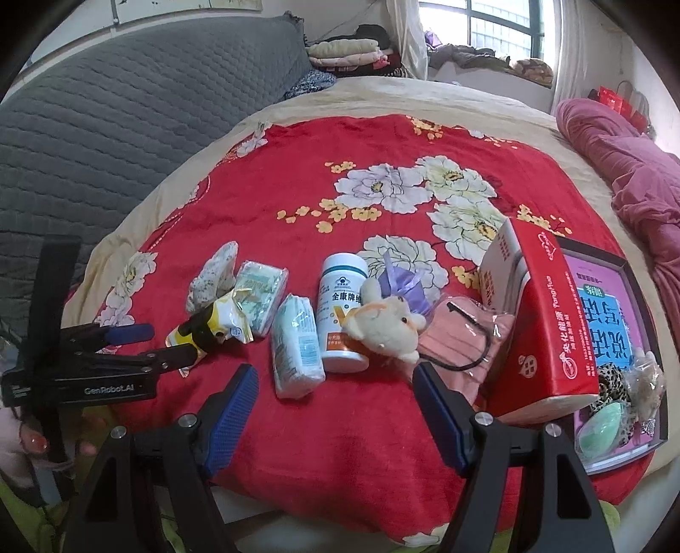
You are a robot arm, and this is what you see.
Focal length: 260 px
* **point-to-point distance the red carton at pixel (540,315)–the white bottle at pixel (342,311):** 0.161m
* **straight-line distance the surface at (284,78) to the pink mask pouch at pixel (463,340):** 1.522m
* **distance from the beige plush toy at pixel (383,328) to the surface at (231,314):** 0.136m
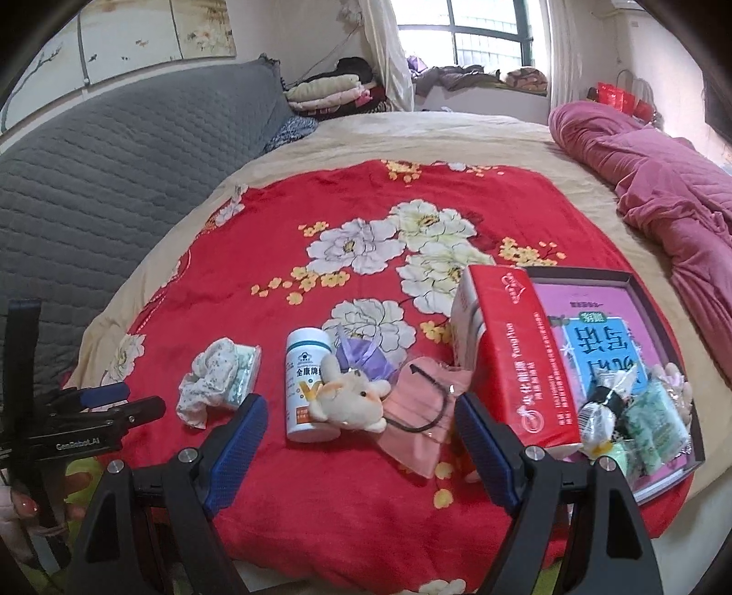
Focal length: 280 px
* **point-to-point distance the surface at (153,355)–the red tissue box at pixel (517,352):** 0.461m
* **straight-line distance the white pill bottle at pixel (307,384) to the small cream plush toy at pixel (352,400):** 0.051m
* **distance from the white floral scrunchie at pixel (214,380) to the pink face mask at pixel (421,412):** 0.204m
